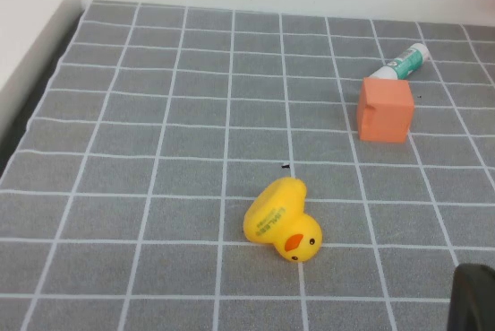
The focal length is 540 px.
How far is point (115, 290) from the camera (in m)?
0.312
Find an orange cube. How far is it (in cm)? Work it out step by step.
Location: (385, 113)
Opposite edges: (383, 142), (387, 80)
Apparent size = √((387 − 383)² + (142 − 80)²) = 62 px
True size ≈ 4.9 cm
Depth = focal length × true size ÷ apparent size = 540 × 4.9 ÷ 62 = 42.7 cm
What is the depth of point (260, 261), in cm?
33.3
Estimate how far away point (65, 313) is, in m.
0.298
